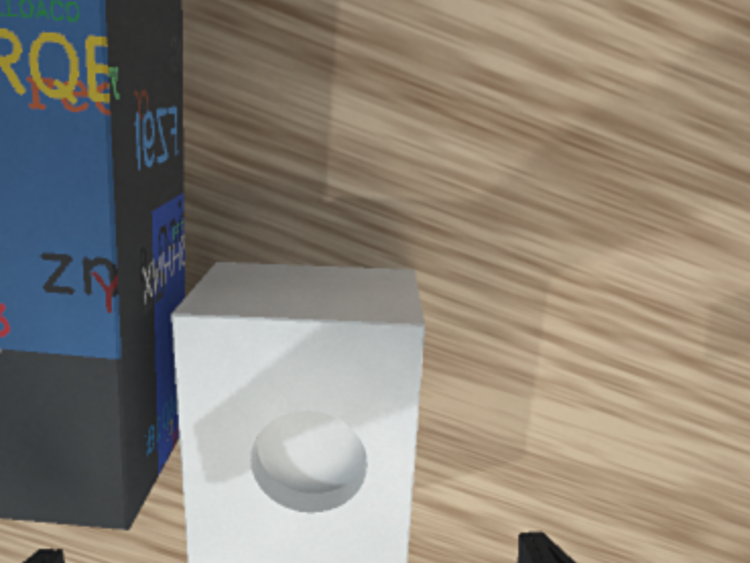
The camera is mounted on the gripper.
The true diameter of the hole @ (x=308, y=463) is 3 cm.
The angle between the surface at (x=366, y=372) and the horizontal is 0°.
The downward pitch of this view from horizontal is 74°.
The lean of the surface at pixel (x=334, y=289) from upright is 0°.
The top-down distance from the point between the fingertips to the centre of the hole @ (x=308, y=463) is 1 cm.
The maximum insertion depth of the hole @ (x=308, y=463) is 1 cm.
